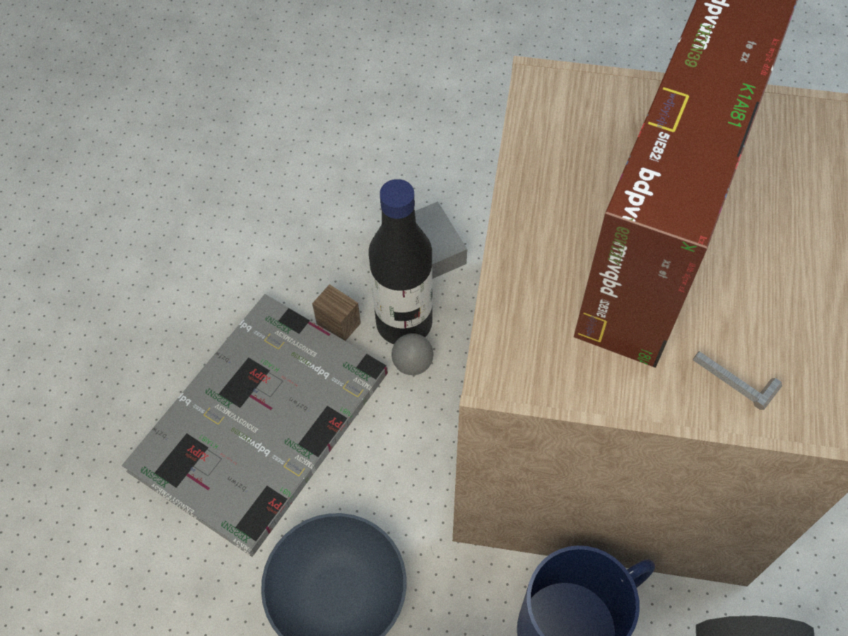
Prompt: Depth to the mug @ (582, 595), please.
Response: 94.3cm

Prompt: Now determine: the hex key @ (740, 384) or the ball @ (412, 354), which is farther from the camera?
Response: The ball

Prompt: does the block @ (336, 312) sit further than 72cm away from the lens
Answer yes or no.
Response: Yes

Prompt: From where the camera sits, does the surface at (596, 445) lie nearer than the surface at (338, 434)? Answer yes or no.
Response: Yes

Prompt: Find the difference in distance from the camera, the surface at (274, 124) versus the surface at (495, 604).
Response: 27.2cm

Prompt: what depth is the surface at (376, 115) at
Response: 122.0cm

